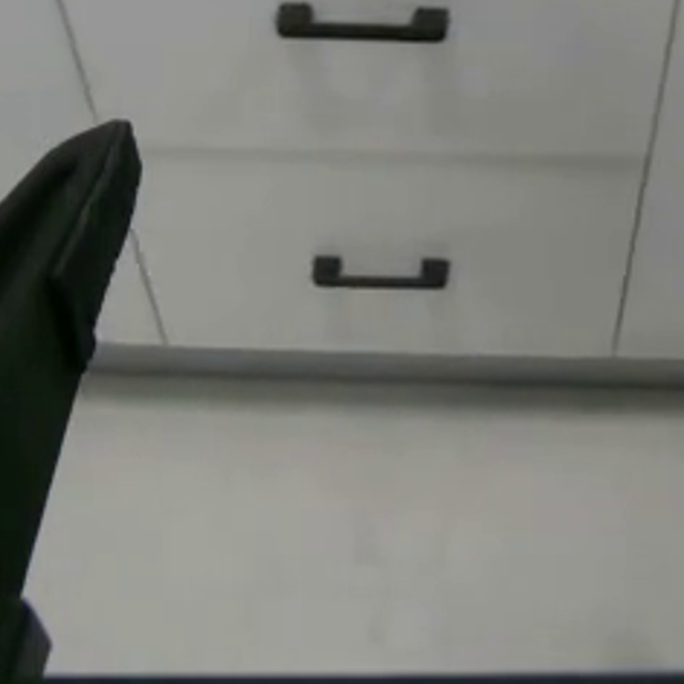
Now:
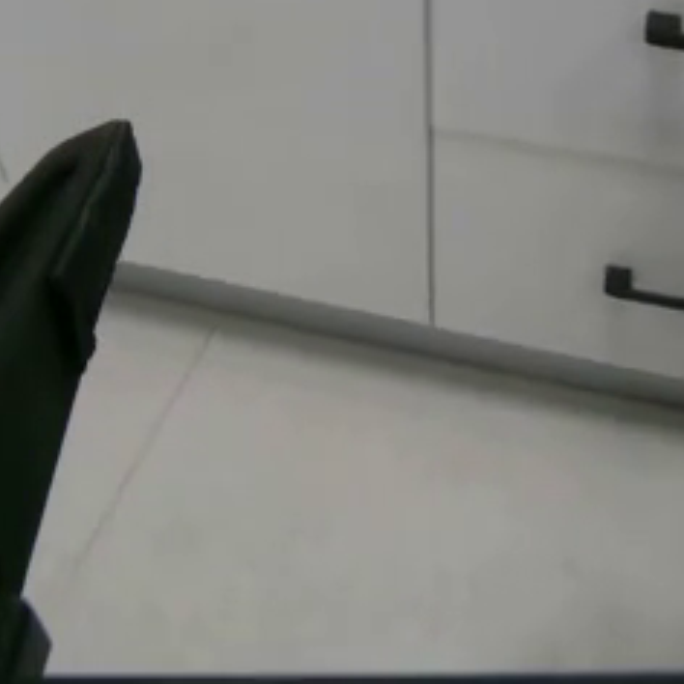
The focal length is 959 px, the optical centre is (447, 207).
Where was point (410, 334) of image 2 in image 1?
[159, 356]
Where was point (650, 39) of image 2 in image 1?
[284, 31]
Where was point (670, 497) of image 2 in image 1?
[429, 469]
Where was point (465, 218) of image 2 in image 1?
[167, 232]
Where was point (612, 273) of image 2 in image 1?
[321, 264]
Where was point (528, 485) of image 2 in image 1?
[290, 484]
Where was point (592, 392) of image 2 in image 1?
[348, 382]
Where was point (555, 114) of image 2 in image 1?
[220, 117]
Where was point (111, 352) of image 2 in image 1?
out of view
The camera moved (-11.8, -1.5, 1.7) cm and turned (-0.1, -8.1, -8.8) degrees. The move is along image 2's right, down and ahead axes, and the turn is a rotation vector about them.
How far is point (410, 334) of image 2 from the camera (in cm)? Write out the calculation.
Same point in image 1: (159, 356)
Lens distortion: small
Corrected for the turn = (159, 356) rotated by (0.1, 8.1, 8.8) degrees = (283, 315)
Parallax in x = 283 − 410 = -127 px
Pixels from centre = 283 − 447 = -164 px
Depth = (focal length × move right − pixels from centre × move ahead) / parallax = (959 × (-11.8) − (-164) × 1.7) / (-127) = (-11316.2 − (-278.8)) / (-127) = -11037.4 / (-127) = 86.9 cm
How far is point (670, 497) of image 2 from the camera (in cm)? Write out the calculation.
Same point in image 1: (429, 469)
Lens distortion: small
Corrected for the turn = (429, 469) rotated by (0.1, 8.1, 8.8) degrees = (524, 473)
Parallax in x = 524 − 670 = -146 px
Pixels from centre = 524 − 447 = 77 px
Depth = (focal length × move right − pixels from centre × move ahead) / parallax = (959 × (-11.8) − 77 × 1.7) / (-146) = (-11316.2 − 130.9) / (-146) = -11447.1 / (-146) = 78.4 cm
